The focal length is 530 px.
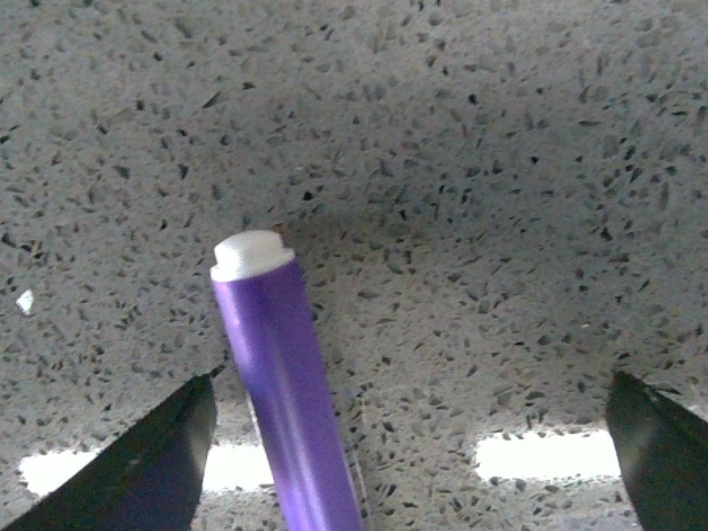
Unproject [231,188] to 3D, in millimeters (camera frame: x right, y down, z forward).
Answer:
(-22, -14, 95)

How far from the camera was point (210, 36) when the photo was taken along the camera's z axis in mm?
90

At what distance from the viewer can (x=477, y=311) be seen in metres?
0.10

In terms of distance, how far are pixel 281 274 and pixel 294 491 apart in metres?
0.04

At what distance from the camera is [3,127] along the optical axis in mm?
95

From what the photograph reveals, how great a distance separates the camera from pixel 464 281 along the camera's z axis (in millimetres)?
98

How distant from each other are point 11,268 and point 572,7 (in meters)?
0.11

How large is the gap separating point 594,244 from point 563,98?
0.088ft

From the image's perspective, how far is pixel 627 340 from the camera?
0.10 meters

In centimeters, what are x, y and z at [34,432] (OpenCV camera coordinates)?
(-6.8, 3.6, 11.0)

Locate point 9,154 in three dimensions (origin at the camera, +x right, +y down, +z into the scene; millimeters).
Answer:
(-63, -20, 96)

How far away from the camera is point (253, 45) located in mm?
90

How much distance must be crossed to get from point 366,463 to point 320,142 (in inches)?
2.58

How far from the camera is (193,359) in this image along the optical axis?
104 millimetres

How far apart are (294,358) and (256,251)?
0.79 inches

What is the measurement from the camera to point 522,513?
0.11 metres

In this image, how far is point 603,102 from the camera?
90 mm

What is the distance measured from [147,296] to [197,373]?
0.02 m
